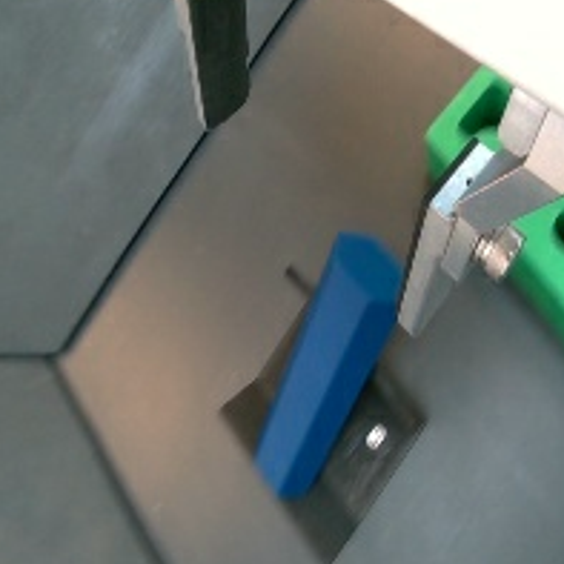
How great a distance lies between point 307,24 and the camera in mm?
427

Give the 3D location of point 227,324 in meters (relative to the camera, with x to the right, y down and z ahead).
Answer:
(-0.049, 0.029, 0.406)

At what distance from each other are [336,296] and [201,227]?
0.21 meters

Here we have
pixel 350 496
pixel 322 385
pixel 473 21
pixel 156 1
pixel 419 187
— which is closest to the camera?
pixel 473 21

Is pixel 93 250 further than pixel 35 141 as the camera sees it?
Yes

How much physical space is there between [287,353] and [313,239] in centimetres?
7.8

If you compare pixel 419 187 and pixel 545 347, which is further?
pixel 419 187

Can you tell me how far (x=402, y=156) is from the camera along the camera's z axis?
377 millimetres

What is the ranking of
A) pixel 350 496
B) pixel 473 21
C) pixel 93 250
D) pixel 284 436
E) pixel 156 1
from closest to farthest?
pixel 473 21 → pixel 284 436 → pixel 350 496 → pixel 156 1 → pixel 93 250

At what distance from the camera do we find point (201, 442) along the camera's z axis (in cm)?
39.8

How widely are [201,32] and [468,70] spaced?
0.30 meters

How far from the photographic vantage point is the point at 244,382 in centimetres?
39.3

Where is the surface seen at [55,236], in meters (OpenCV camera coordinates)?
(-0.217, -0.033, 0.431)

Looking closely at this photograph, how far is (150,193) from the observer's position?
1.444 feet

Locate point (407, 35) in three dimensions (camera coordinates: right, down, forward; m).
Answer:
(0.112, -0.164, 0.392)

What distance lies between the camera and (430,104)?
376mm

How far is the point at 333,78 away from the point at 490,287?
19.6cm

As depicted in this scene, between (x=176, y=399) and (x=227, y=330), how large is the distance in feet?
0.22

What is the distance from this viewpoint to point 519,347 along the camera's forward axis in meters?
0.33

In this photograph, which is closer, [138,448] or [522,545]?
[522,545]

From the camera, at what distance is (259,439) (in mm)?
351

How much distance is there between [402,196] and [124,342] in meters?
0.28

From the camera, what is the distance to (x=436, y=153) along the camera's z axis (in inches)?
12.72
